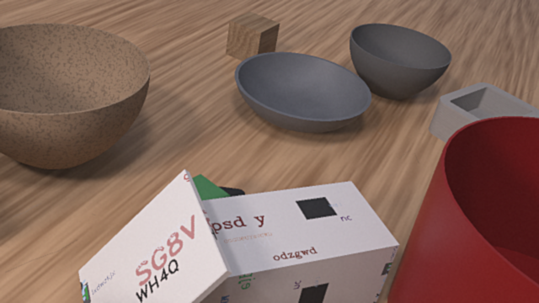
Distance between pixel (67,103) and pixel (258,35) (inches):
8 inches
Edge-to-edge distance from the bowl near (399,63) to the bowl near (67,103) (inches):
8 inches
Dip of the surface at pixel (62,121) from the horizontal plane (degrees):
87 deg
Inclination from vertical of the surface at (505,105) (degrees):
0 deg
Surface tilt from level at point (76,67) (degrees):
66 deg
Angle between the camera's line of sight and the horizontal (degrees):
35 deg
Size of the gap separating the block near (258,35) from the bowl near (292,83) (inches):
1 inch
